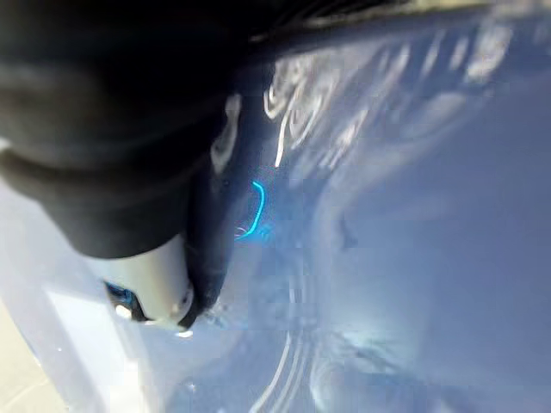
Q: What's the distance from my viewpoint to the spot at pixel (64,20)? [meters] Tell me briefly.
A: About 0.106m.
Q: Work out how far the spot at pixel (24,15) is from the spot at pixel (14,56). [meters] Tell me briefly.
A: About 0.018m.
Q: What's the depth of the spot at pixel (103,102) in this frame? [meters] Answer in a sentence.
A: I'd say 0.134m.
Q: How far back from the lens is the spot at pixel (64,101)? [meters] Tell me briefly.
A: Roughly 0.128m from the viewpoint.
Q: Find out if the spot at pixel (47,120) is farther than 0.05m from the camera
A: yes
